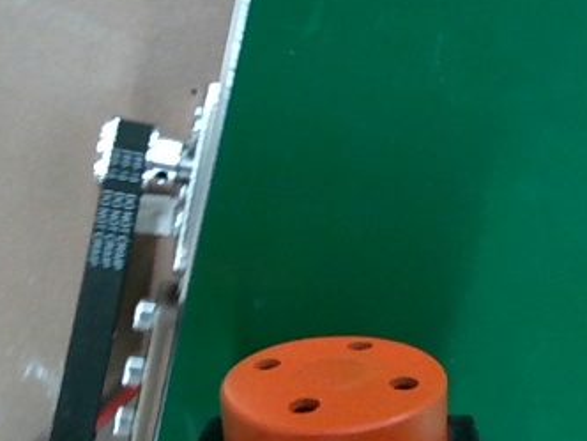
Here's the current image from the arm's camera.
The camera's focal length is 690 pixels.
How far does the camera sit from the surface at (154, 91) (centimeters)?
Estimated at 23.2 cm.

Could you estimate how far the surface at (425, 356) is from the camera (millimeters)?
The surface at (425, 356) sits about 147 mm away.

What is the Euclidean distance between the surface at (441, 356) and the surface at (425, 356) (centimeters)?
approx 4.6 cm

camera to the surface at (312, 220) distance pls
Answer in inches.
I'd say 7.0 in.

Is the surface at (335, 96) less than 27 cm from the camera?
yes

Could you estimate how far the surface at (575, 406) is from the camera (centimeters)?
About 20.0 cm.

